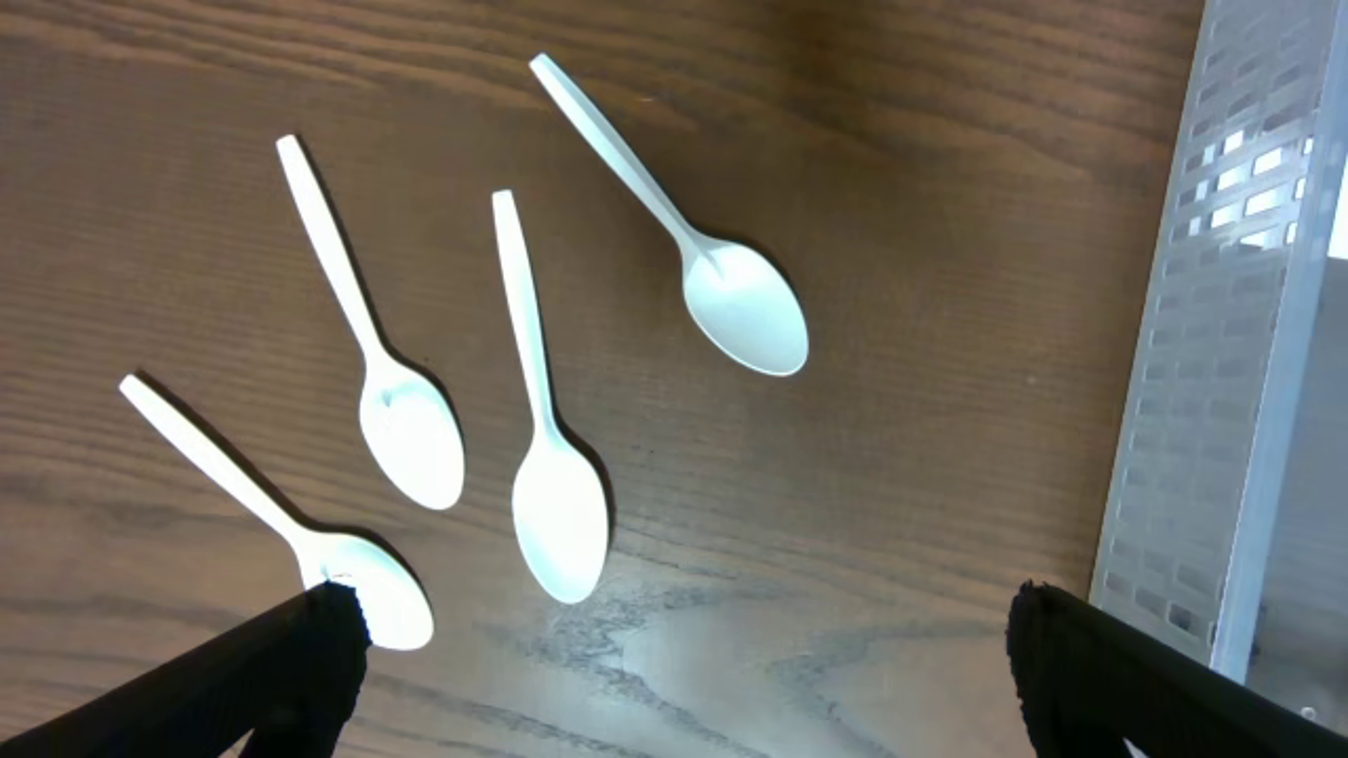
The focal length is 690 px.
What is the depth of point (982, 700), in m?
0.274
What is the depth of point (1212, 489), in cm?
20.7
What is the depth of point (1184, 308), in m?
0.244
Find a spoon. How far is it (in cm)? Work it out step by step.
Position in the image: (409, 424)
Endpoints: (289, 186), (449, 506)
Size in pixels = sqrt((449 - 289)**2 + (506 - 186)**2) = 358 px
True size ~ 15.1 cm
Depth = focal length * true size / size in pixels = 690 * 15.1 / 358 = 29.1 cm
